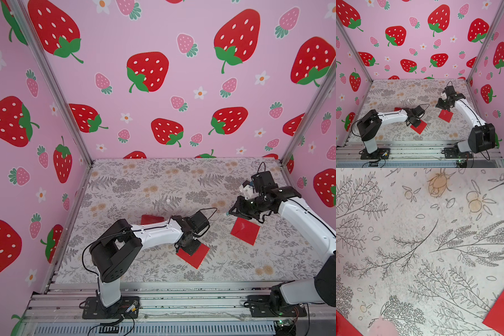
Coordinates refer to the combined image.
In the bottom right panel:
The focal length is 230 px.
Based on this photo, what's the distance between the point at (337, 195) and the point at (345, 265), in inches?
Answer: Somewhere around 3.2 inches.
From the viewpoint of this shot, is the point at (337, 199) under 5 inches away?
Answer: nope
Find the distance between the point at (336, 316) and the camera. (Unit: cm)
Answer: It's 29.5 centimeters away.
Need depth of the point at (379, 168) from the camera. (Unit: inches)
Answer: I'd estimate 9.8 inches.
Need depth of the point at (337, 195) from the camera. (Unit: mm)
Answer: About 272 millimeters.
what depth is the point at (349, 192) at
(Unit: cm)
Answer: I'd say 26.6 centimeters.
